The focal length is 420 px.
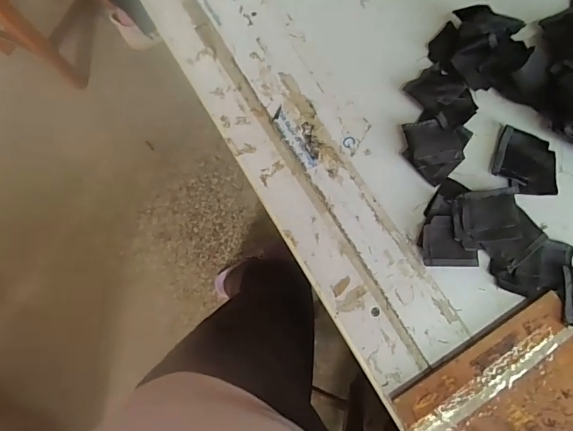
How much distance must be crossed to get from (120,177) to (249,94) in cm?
92.5

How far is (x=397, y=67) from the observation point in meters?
0.430

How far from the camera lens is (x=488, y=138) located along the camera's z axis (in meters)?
0.404

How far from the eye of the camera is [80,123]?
1309 mm

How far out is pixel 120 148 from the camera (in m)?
1.276

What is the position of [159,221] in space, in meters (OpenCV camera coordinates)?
(-0.337, 0.011, 1.219)

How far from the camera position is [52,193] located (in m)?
1.300

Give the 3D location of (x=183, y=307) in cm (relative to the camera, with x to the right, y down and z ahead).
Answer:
(-26.1, 23.6, 117.6)

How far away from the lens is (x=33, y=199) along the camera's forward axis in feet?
4.276

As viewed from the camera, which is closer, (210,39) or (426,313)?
(426,313)

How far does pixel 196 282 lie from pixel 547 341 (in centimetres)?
95.3

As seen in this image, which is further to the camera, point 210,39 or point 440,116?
point 210,39

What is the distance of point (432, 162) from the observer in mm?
400

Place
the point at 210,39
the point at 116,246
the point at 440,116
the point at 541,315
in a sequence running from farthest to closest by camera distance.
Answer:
the point at 116,246 → the point at 210,39 → the point at 440,116 → the point at 541,315

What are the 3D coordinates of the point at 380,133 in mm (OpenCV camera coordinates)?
(97, -84, 417)

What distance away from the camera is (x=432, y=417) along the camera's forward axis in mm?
362

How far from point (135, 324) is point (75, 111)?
0.637 meters

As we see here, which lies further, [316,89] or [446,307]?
[316,89]

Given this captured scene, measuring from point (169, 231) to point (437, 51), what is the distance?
0.944 m

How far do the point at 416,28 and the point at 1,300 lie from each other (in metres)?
1.306

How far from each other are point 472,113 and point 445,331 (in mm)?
215

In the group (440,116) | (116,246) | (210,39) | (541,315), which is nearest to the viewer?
(541,315)

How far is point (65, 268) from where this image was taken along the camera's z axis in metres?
1.261
